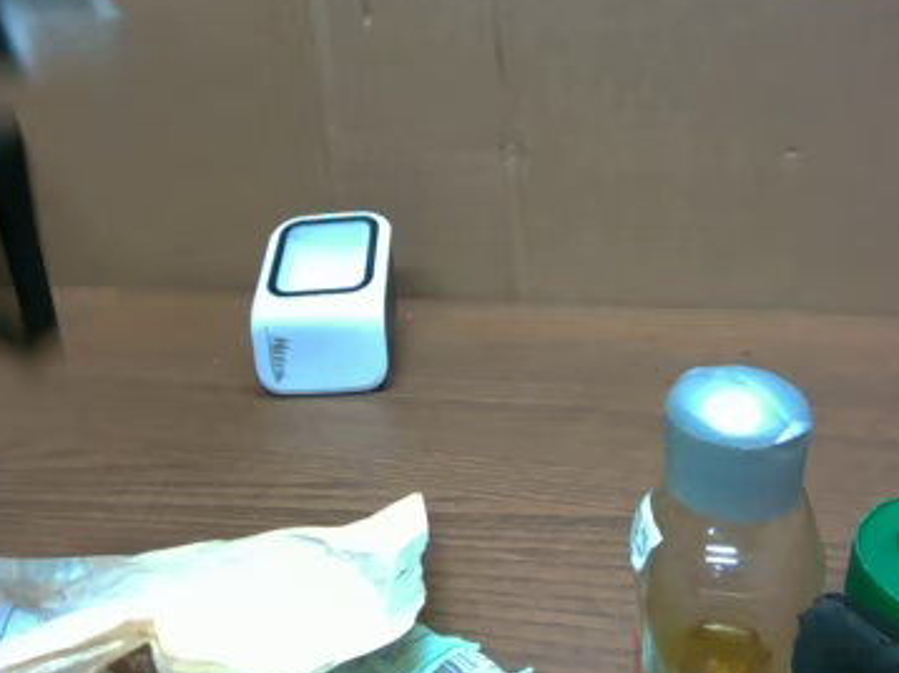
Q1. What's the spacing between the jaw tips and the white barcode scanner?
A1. Roughly 0.439 metres.

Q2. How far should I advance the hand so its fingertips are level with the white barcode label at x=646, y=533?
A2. About 0.086 metres along the axis.

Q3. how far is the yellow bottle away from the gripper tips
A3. I'd put it at 0.112 metres.

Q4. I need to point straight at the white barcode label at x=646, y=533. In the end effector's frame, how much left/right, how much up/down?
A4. Move the gripper 0.057 metres to the right and 0.053 metres down.

